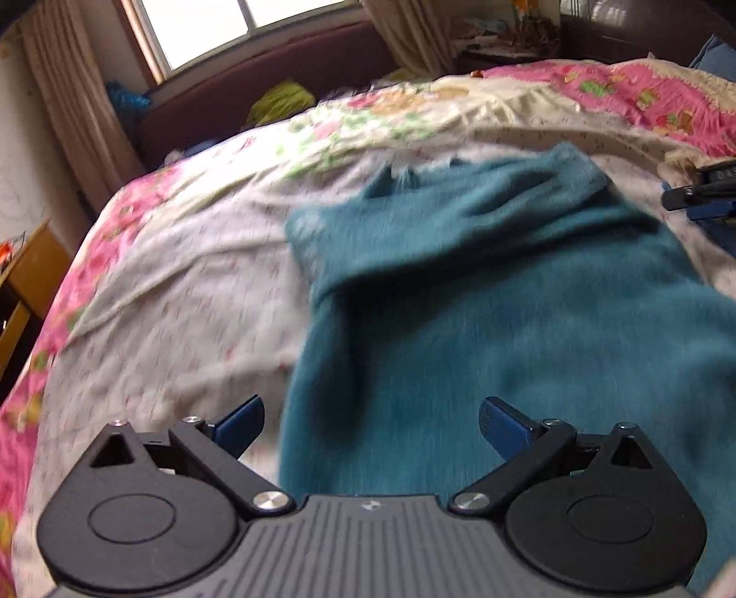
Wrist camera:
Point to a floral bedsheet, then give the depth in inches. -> x=184, y=285, 15.4 in
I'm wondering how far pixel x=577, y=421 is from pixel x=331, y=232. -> about 11.0 in
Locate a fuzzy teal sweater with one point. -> x=506, y=331
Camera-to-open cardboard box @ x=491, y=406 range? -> not in view
